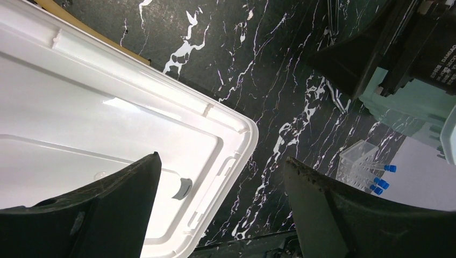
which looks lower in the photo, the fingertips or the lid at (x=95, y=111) the fingertips
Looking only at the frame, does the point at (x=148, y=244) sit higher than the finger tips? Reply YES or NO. NO
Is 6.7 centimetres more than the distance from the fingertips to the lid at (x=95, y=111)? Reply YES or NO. NO
